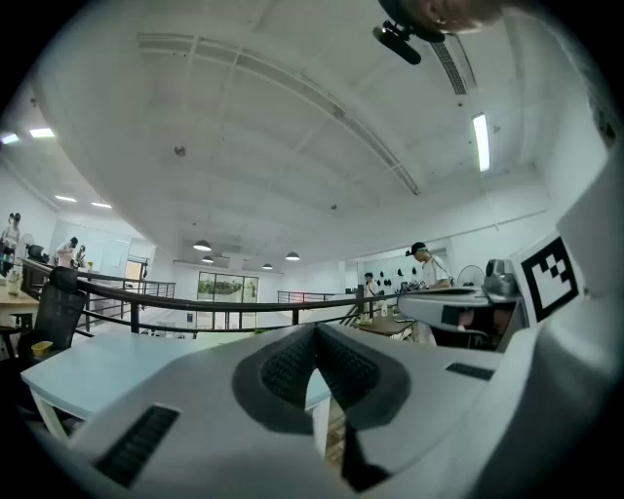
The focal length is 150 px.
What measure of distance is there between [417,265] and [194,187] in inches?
288.90

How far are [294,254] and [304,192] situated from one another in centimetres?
227.6

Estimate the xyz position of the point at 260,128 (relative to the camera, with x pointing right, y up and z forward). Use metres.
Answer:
(-0.849, 2.093, 2.004)

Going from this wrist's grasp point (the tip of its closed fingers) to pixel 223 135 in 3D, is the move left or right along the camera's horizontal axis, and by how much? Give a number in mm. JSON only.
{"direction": "left", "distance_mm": 1585}

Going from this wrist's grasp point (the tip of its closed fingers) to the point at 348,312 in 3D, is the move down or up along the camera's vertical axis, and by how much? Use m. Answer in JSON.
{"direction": "down", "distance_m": 1.630}

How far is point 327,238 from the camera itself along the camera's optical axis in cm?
547.1

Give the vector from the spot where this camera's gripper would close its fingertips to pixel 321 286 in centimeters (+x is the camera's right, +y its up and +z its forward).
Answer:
(41.0, -135.9, 570.7)

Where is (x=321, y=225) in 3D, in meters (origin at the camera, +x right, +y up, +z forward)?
(0.393, 0.963, 5.499)

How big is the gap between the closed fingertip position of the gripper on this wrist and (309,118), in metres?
2.80

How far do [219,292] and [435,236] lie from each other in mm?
8556

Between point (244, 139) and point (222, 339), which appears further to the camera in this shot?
point (244, 139)

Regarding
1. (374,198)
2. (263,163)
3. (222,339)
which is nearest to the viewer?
(222,339)

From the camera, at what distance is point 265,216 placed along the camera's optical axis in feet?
16.05

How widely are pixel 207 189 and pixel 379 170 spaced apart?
4.37m

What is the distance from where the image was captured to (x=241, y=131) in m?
2.01

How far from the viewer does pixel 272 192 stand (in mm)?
3737

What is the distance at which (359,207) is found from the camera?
14.174ft

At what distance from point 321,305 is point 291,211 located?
144.42 inches

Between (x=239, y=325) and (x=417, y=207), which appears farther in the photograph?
(x=239, y=325)

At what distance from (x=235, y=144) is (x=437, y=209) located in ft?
14.82

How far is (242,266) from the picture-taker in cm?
711.8

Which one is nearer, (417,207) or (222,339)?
(222,339)

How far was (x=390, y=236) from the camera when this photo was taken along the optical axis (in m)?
3.65

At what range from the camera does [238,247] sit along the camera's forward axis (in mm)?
7003

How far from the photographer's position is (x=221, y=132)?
1951 mm

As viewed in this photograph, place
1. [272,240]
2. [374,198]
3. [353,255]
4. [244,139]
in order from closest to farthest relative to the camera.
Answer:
[244,139]
[374,198]
[353,255]
[272,240]

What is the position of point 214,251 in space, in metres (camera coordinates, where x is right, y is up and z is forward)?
(-4.575, -0.042, 6.245)
